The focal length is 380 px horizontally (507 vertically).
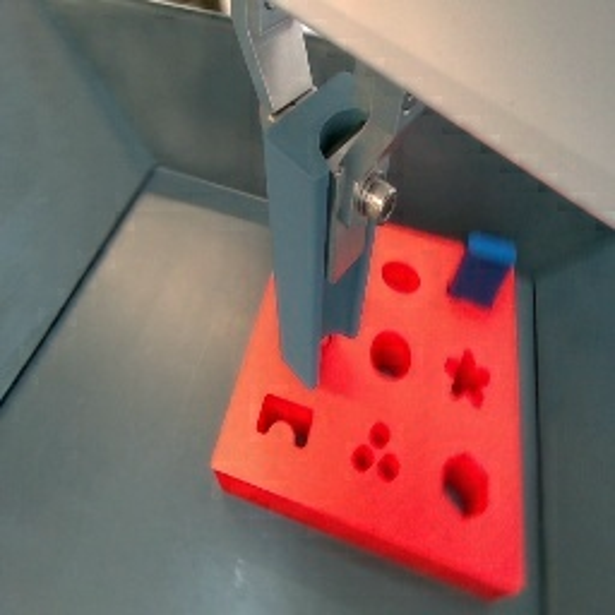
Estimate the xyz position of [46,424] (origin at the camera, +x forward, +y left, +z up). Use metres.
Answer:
(0.352, 0.241, -0.083)

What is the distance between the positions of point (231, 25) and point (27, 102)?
0.241 metres

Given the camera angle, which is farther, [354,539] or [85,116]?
[85,116]

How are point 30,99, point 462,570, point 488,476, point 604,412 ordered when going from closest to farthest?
point 462,570, point 488,476, point 604,412, point 30,99

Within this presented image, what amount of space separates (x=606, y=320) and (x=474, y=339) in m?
0.127

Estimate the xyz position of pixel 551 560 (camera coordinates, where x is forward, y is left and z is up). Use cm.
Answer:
(29.6, -20.0, -15.2)

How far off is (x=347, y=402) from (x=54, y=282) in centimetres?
33.1

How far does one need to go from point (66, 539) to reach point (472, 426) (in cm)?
34.2

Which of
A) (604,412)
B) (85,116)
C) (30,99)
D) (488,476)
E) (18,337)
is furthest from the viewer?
(85,116)

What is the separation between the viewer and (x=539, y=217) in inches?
15.31

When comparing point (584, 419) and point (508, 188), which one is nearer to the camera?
point (584, 419)

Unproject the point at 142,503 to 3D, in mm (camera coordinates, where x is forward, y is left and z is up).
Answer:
(322, 136, -127)

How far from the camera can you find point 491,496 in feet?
0.911

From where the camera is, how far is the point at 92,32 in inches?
17.04

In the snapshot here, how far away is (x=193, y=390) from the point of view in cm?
36.8

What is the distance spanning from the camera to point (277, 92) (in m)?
0.130

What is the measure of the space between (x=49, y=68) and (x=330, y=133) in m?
0.457

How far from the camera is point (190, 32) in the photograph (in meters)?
0.390

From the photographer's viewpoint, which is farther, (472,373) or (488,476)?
(472,373)

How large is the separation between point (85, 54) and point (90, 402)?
32.0 centimetres

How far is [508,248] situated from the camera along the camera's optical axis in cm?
31.3

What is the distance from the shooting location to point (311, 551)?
0.307m

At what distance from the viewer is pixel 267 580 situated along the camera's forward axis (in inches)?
11.73
